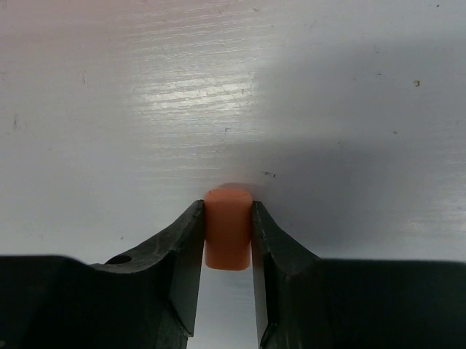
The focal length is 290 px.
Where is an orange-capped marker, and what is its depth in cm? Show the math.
Pixel: (227, 205)
Opposite edges: (228, 188), (228, 270)
Span in pixels = 270 − 188 = 82 px
Actual span ≈ 4.0 cm
Distance = focal length × actual span / span in pixels = 290 × 4.0 / 82 = 14.1 cm
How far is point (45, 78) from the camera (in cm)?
14.6
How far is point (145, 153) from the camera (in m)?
0.149
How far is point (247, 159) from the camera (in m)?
0.142
